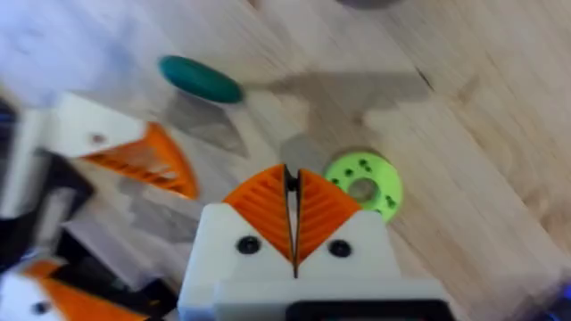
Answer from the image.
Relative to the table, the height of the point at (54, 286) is 18 cm.
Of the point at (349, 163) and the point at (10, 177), the point at (10, 177) is higher.
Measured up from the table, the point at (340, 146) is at 0 cm.
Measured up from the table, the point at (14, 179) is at 19 cm.
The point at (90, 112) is 18 cm above the table.
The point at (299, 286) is 30 cm above the table.
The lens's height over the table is 37 cm.
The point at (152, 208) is 0 cm above the table.
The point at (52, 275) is 17 cm above the table.
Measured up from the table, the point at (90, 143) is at 18 cm.
